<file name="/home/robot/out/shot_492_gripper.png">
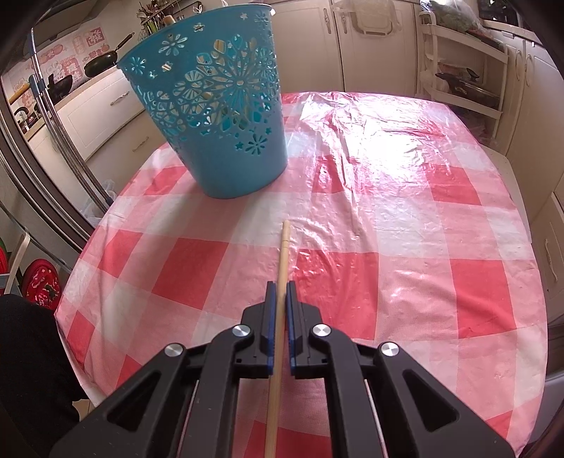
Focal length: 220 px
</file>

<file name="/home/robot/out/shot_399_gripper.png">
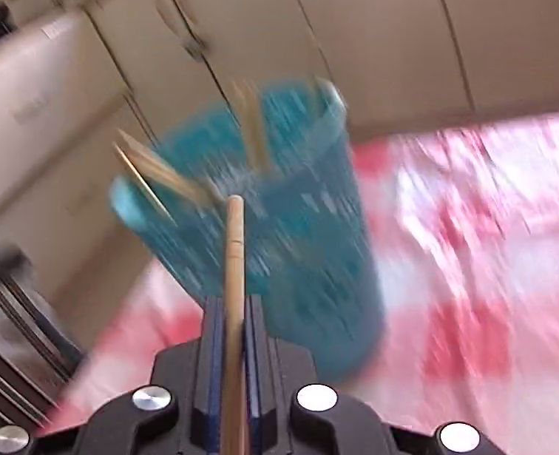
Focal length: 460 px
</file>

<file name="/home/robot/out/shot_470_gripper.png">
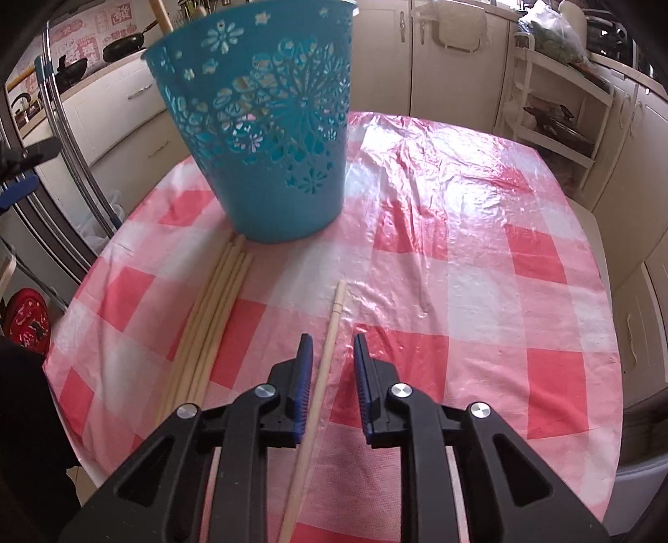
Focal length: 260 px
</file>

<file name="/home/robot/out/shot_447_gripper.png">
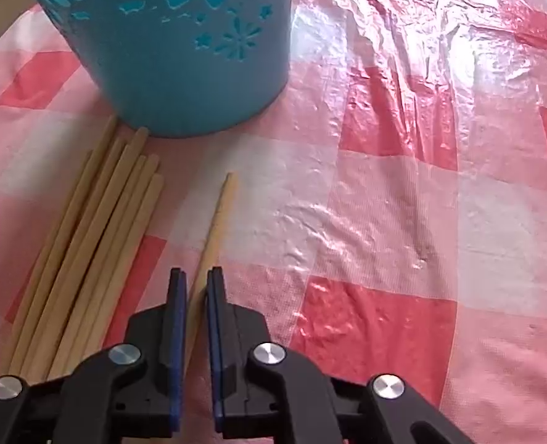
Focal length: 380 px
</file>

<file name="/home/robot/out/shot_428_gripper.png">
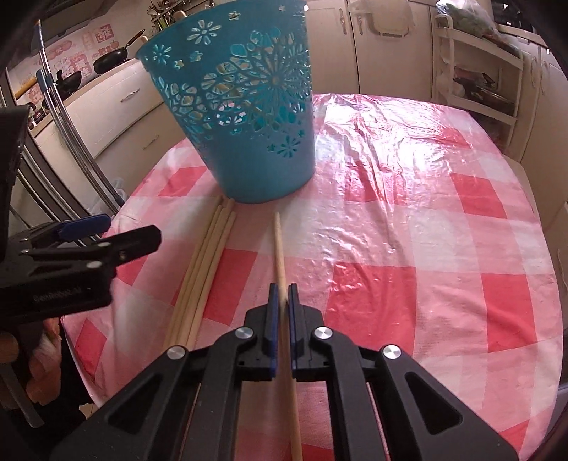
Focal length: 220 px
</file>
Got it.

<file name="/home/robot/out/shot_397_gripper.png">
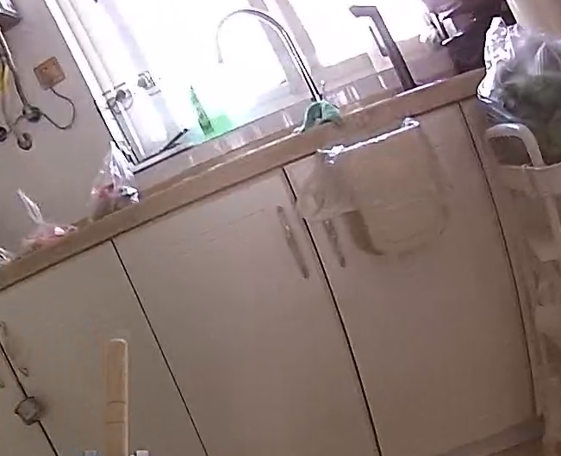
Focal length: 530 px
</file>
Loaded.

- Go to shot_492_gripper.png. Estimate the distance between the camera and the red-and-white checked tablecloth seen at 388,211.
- Approximately 6.0 in.
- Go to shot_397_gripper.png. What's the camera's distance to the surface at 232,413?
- Approximately 41.8 in.
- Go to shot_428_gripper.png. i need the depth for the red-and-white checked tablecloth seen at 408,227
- Approximately 5.6 in.
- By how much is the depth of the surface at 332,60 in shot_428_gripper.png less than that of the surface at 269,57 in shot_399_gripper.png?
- 19.2 in.
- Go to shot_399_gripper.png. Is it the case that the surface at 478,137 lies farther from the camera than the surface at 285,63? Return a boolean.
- False
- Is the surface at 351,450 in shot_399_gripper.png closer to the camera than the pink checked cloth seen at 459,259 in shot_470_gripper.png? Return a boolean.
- True
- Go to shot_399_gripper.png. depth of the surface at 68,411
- Approximately 13.0 in.
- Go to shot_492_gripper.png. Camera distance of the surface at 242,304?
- Approximately 5.2 in.
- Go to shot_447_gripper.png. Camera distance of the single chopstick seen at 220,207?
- Approximately 5.8 in.
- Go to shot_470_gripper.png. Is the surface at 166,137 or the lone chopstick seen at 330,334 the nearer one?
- The lone chopstick seen at 330,334.
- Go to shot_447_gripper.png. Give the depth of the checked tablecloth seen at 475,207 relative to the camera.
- Approximately 5.5 in.
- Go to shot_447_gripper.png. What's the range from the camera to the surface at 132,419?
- Approximately 2.5 in.
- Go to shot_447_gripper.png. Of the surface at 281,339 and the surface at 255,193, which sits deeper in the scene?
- The surface at 255,193.
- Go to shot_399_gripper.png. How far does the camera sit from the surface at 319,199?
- Approximately 8.2 in.
